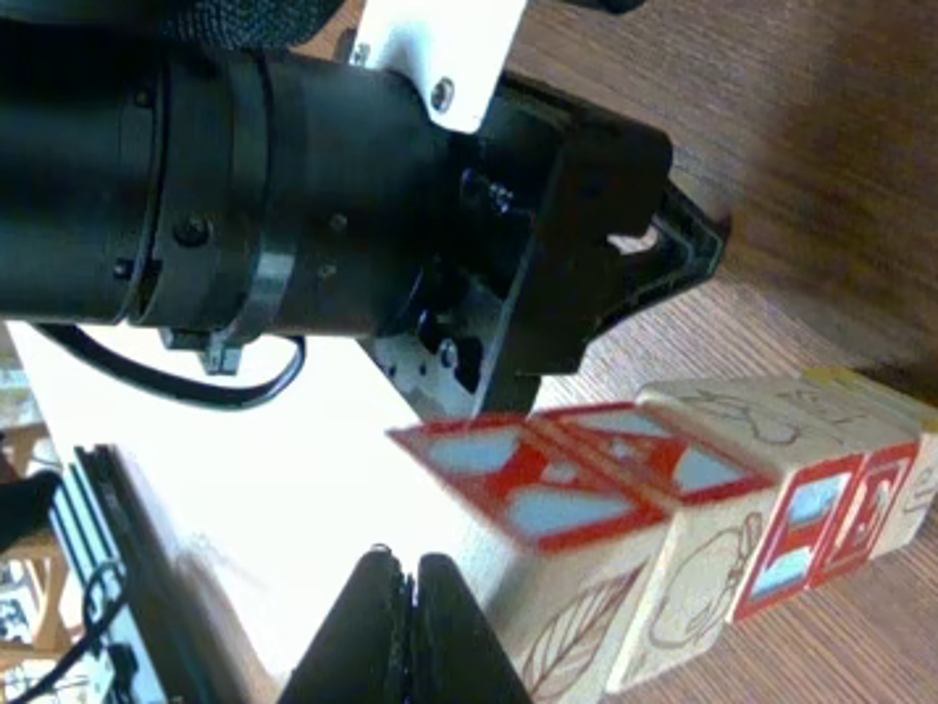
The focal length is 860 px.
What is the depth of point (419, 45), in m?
0.169
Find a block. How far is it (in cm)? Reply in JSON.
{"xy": [715, 492], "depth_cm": 12.5}
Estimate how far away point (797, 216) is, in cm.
22.2
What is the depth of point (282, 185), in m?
0.148
